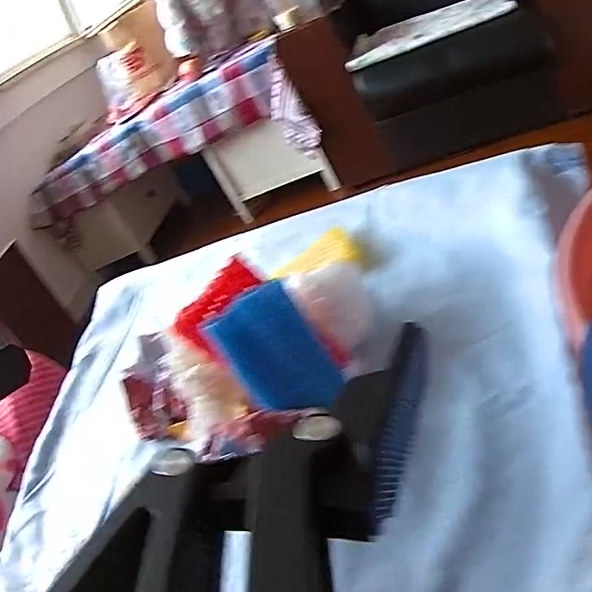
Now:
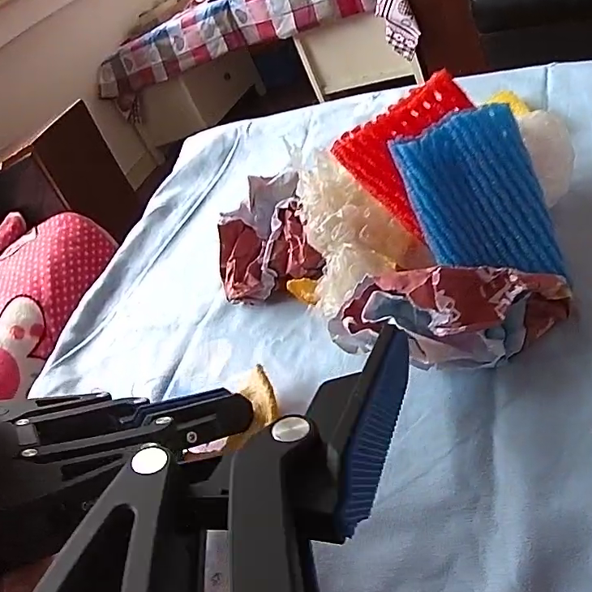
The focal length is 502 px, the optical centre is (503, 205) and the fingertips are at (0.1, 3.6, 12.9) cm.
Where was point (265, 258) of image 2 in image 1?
[158, 405]
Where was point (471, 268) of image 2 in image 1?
[279, 413]
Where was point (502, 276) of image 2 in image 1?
[296, 420]
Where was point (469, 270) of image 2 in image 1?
[276, 415]
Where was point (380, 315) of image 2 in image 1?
[223, 453]
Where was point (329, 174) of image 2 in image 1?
[182, 339]
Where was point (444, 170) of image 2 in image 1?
[245, 339]
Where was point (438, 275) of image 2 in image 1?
[250, 423]
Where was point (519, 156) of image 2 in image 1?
[298, 319]
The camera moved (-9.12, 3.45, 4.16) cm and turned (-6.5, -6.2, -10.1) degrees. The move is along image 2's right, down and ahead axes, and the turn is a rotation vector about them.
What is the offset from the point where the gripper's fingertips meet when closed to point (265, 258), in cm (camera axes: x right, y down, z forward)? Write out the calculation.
Same point in image 1: (158, 405)
Lens distortion: too large to triangulate
Depth by eye ≈ 26.1 cm
Right of the camera ≈ -13.5 cm
Down from the camera ≈ 3.0 cm
From the fingertips = (right, down, depth) − fingertips = (-13.5, 3.0, 26.1) − (0.1, 3.6, 12.9) = (-13.6, -0.6, 13.2) cm
Between the fingers? no
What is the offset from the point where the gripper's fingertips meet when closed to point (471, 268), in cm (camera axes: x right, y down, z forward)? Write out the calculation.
Same point in image 1: (279, 413)
Lens distortion: too large to triangulate
Depth by eye ≈ 19.9 cm
Right of the camera = (x − centre x) × depth / focal length = (471 − 503) × 19.9 / 502 = -1.3 cm
Down from the camera = (y − centre y) × depth / focal length = (268 − 205) × 19.9 / 502 = 2.5 cm
From the fingertips = (right, down, depth) − fingertips = (-1.3, 2.5, 19.9) − (0.1, 3.6, 12.9) = (-1.4, -1.1, 7.0) cm
Between the fingers? no
